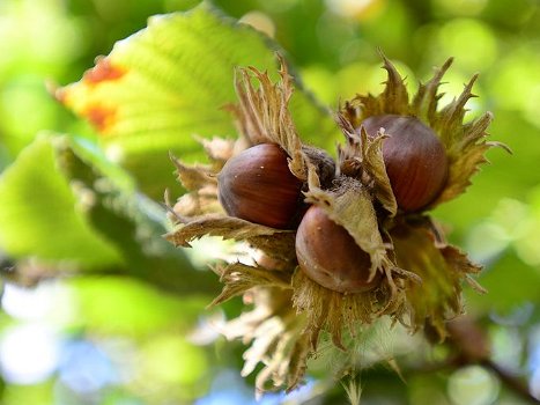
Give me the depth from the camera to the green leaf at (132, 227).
Approximately 12.0 in.

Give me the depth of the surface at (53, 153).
Approximately 11.7 in.

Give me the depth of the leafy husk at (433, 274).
Approximately 9.4 in.

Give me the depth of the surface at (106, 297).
Approximately 14.3 in.

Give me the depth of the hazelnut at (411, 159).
Approximately 9.0 in.

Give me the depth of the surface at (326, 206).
Approximately 8.6 in.

